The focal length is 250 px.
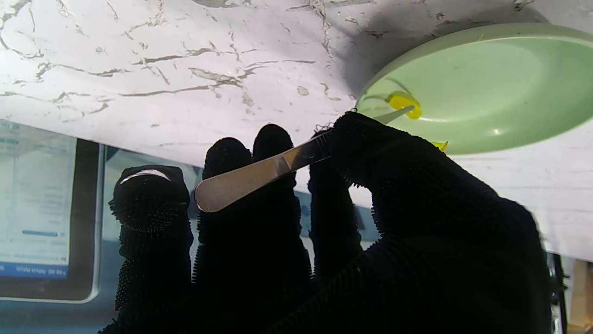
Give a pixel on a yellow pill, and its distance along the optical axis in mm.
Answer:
[402, 102], 142 mm

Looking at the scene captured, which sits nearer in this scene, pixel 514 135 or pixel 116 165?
pixel 514 135

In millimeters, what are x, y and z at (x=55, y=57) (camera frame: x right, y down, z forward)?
(-156, -74, 168)

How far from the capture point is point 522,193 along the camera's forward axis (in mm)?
250

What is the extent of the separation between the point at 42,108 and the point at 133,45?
20.2 centimetres

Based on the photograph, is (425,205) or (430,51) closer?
(425,205)

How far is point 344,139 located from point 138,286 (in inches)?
3.39

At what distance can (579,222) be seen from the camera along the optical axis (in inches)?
12.07

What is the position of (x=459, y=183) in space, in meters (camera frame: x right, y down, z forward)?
(0.042, 0.004, 0.062)

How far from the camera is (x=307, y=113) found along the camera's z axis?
0.18 m

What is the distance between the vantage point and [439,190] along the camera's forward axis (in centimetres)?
6.2

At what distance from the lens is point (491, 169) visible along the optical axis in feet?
0.70

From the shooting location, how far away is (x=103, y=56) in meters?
0.16

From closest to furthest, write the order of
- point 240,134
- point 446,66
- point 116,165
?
1. point 446,66
2. point 240,134
3. point 116,165

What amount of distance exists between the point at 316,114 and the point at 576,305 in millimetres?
1435

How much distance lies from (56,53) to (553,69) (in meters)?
0.27

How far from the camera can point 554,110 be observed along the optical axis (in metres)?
0.12

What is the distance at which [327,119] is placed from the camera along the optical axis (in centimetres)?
18.7
